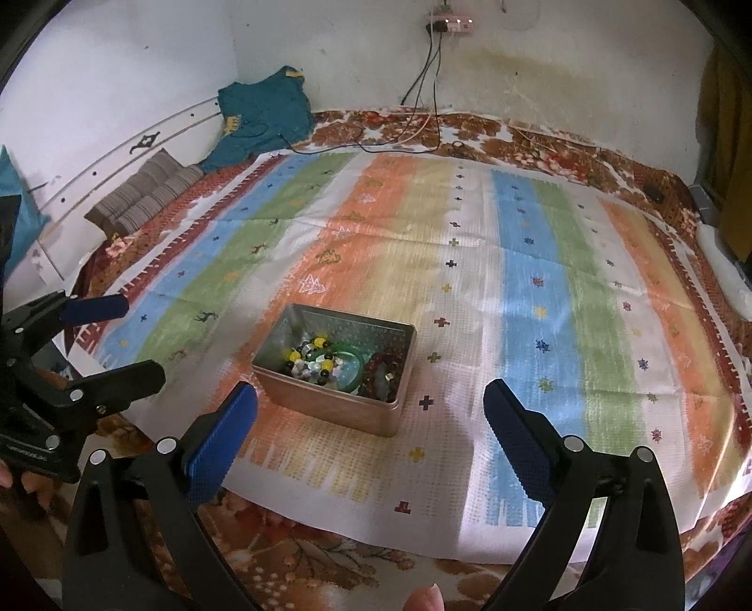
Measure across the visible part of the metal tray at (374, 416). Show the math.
True size ≈ 11.1 cm
Edge pixels: (319, 418), (345, 312)
Size in pixels = √((345 - 319)² + (418 - 312)²) = 109 px
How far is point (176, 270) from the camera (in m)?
0.45
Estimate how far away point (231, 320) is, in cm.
36.4
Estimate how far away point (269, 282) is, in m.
0.41
